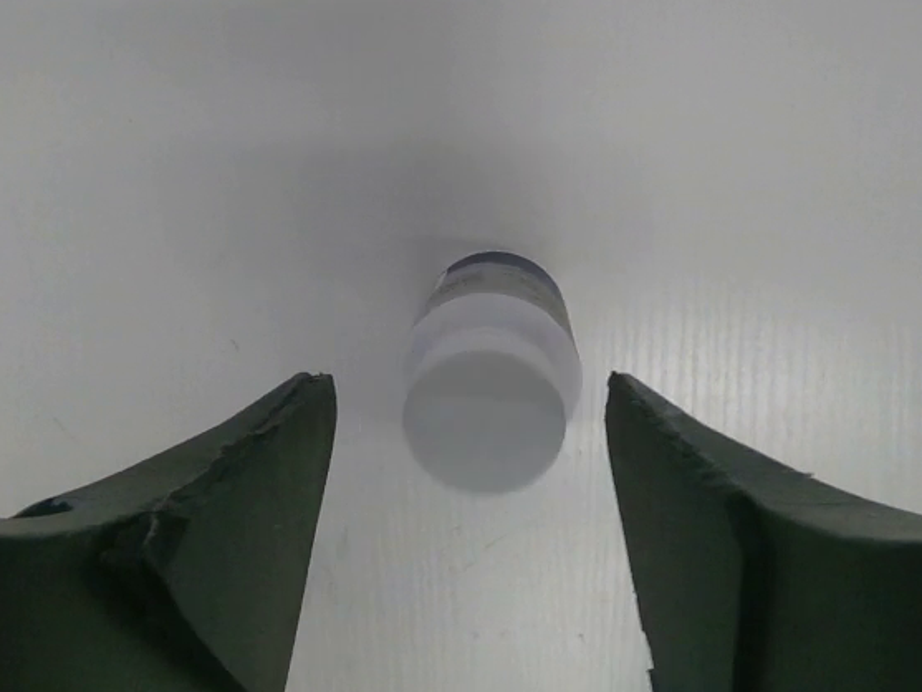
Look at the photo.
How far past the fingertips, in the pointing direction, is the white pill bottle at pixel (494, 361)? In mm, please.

7mm from the fingertips.

